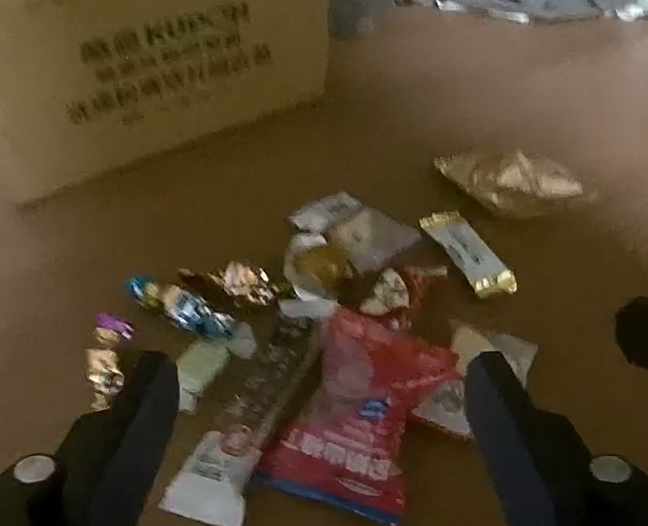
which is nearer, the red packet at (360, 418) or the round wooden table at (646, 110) red packet
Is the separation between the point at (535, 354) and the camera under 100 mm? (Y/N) N
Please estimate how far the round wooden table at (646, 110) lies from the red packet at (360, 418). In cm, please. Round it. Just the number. 38
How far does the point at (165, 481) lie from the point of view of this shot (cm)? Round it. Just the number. 20
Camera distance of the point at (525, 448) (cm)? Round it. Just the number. 8
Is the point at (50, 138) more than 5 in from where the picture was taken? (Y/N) Y
